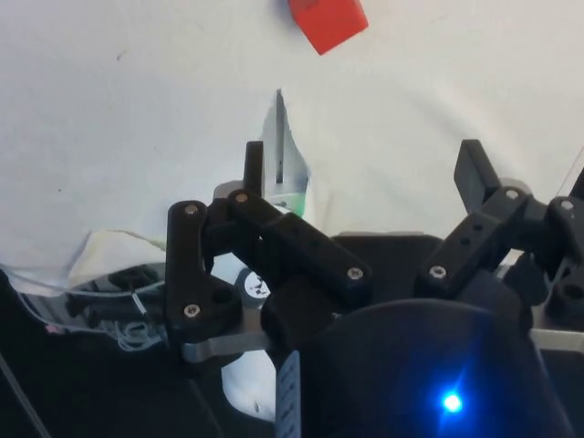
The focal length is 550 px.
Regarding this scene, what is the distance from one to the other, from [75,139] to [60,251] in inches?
8.73

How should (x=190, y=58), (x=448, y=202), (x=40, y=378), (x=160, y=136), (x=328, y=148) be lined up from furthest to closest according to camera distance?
1. (x=40, y=378)
2. (x=448, y=202)
3. (x=328, y=148)
4. (x=160, y=136)
5. (x=190, y=58)

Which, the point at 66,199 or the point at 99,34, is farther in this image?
the point at 66,199

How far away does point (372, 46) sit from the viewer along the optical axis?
1.803 feet

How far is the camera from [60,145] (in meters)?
0.600

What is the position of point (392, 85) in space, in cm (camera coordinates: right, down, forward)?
(10.6, -15.4, 59.6)

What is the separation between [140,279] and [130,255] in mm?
77

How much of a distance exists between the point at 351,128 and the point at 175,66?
0.693ft

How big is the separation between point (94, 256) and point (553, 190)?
2.147 ft

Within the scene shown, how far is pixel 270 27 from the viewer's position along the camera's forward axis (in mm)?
517

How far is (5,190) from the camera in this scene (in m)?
0.645

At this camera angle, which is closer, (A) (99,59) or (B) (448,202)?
(A) (99,59)

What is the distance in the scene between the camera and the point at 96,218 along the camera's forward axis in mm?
710

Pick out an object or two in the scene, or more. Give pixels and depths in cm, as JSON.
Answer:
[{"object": "cube", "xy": [328, 20], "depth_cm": 46.0}]

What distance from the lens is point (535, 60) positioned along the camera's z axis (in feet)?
1.956

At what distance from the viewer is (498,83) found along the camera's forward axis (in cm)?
61.6

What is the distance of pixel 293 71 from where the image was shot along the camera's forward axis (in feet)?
1.841

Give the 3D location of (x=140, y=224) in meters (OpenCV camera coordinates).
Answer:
(-0.202, -0.005, 0.730)
